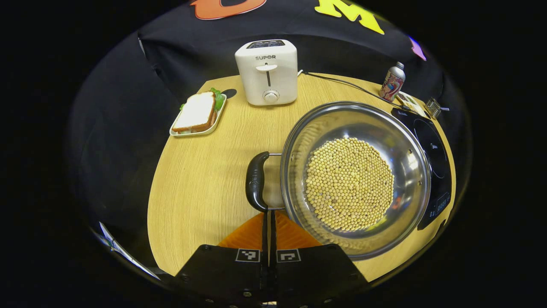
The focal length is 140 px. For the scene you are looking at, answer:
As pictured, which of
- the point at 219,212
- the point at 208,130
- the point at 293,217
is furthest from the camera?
the point at 208,130

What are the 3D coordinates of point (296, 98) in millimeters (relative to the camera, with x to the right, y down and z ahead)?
(55, -155, 295)

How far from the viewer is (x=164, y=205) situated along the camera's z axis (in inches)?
7.61

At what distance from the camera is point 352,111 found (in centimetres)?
19.7

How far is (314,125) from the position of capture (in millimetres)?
198

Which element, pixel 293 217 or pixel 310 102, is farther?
pixel 310 102

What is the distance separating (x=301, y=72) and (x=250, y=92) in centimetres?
28.4

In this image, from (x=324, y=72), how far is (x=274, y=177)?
505 millimetres

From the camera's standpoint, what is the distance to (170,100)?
45.8cm

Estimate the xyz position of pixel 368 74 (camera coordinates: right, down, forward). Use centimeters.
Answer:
(41.7, -40.3, 38.2)

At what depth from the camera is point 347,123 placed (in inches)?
8.51

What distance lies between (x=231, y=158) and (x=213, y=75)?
1.517 feet

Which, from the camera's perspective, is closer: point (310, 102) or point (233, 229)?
point (233, 229)

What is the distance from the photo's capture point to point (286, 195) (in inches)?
5.85

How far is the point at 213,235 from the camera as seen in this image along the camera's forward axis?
0.169 m

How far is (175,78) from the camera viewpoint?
39.3cm

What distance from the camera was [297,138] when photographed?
17.8 cm

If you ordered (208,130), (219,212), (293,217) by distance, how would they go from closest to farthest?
1. (293,217)
2. (219,212)
3. (208,130)

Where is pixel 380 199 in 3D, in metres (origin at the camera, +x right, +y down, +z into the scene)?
(0.190, 0.088, 0.176)

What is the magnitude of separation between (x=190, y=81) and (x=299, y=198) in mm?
641

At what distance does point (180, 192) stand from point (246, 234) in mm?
193

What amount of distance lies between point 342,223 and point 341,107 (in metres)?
0.210

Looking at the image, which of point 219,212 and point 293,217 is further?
point 219,212
